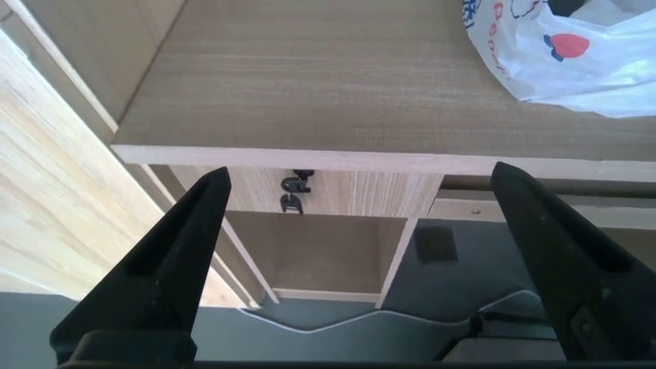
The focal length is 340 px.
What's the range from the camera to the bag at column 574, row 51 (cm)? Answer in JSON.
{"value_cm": 23.2}
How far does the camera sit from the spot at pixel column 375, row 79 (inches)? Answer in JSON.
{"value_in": 12.6}
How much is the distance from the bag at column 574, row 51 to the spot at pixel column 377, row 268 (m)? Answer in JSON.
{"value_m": 0.596}
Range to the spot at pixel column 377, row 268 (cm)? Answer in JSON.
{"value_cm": 76.1}
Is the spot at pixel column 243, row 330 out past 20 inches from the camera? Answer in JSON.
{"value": true}
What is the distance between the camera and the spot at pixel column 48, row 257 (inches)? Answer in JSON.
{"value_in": 20.9}
